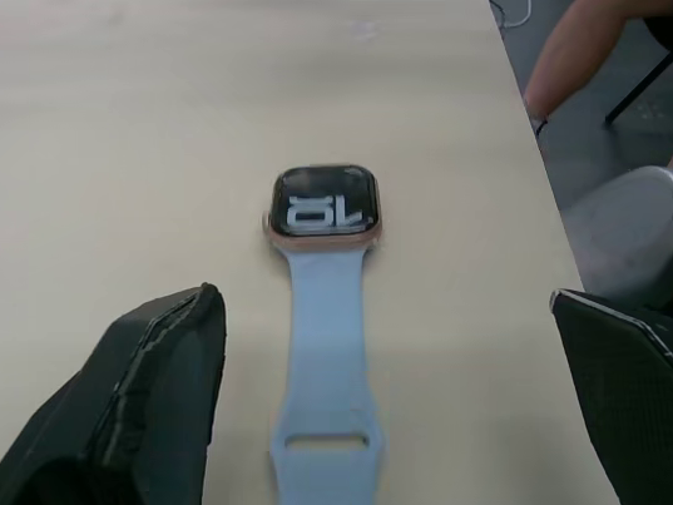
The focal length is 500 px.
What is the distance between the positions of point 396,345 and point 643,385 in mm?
66

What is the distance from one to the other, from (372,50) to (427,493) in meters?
0.205

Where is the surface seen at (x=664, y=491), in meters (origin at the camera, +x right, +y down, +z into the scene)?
(0.046, 0.033, 0.065)

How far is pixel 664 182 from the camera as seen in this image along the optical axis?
0.323 m

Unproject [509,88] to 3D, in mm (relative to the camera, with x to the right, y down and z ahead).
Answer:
(76, -73, 217)

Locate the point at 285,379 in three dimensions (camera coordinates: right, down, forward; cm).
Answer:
(-1.3, 3.2, 12.3)

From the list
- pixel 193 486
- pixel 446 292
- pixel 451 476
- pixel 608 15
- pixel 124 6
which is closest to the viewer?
pixel 193 486

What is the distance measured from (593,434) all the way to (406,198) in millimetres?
99

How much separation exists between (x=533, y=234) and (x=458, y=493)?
8.6 cm

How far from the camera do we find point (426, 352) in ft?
0.412

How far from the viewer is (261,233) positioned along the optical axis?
0.157 m

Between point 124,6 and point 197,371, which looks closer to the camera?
point 197,371

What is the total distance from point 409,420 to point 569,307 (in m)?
0.046

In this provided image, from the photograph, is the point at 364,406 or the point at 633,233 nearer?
the point at 364,406

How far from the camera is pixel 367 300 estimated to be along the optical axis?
138 millimetres

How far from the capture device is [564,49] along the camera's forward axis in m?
0.988

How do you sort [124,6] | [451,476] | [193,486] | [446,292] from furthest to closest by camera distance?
[124,6]
[446,292]
[451,476]
[193,486]

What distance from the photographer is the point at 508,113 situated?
20.3 centimetres

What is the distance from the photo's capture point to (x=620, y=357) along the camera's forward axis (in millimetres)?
74

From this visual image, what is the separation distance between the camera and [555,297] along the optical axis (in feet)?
0.305

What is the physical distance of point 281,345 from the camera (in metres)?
0.130

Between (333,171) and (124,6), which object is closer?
(333,171)
